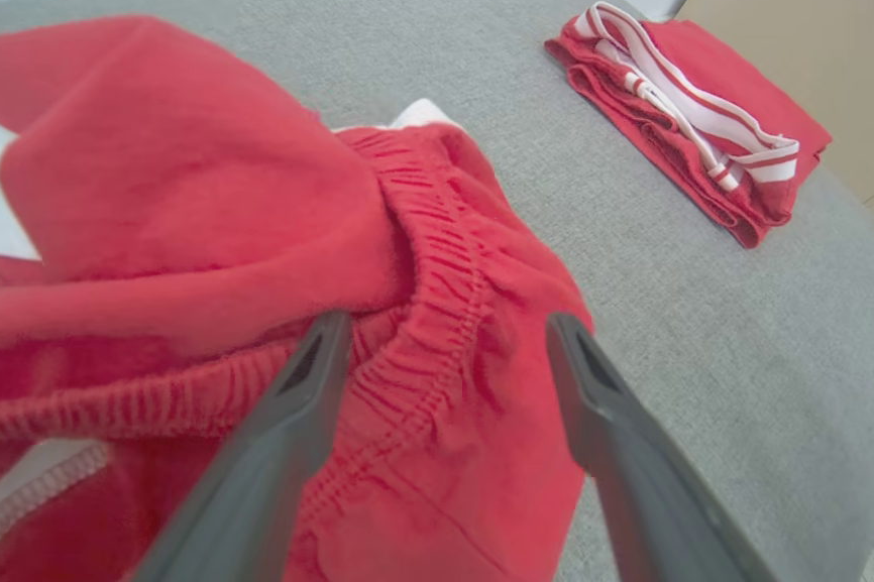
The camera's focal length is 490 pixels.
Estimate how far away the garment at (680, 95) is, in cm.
28.1
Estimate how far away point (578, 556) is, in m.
0.161
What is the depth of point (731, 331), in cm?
24.1
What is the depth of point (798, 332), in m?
0.264
